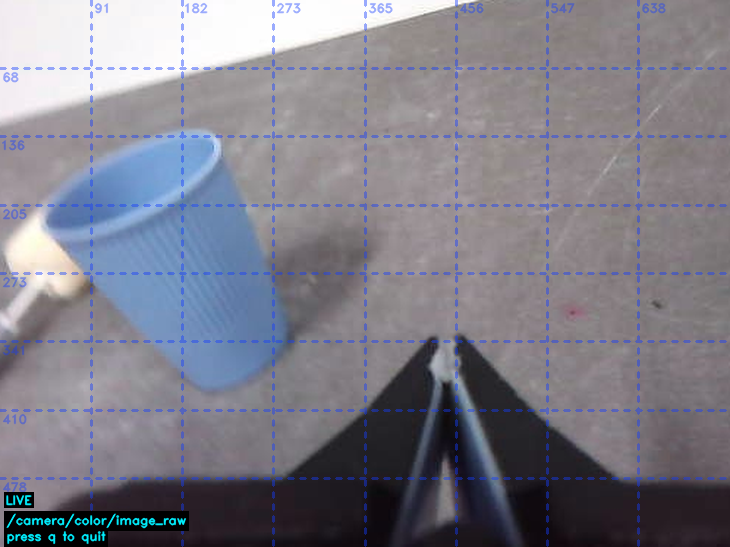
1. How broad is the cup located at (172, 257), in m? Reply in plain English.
About 0.070 meters across.
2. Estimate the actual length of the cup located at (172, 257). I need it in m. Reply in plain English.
I'd guess 0.122 meters.
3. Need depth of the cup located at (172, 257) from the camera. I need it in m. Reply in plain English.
0.265 meters or so.
